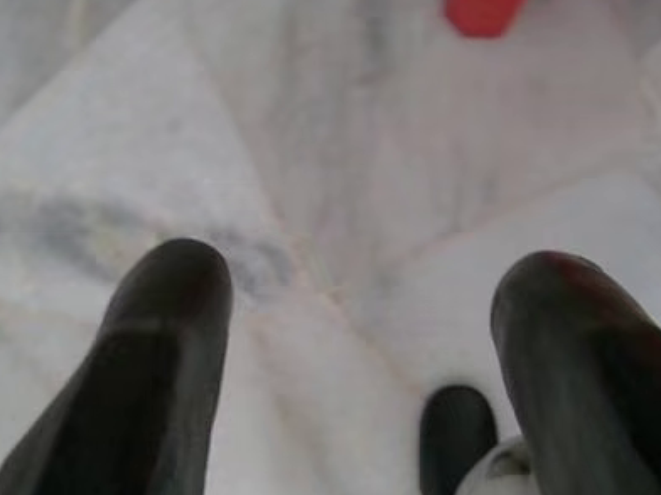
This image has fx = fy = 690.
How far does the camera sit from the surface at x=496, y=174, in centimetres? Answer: ~66.2 centimetres.
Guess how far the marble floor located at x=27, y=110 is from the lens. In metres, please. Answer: ~0.706 metres.
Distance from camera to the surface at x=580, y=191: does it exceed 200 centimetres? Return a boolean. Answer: False
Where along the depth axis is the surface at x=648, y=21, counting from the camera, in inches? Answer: ~26.7 inches.
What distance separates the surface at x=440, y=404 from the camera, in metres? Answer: ~0.625 metres.
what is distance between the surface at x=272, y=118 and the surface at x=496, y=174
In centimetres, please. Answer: ~22.6 centimetres.
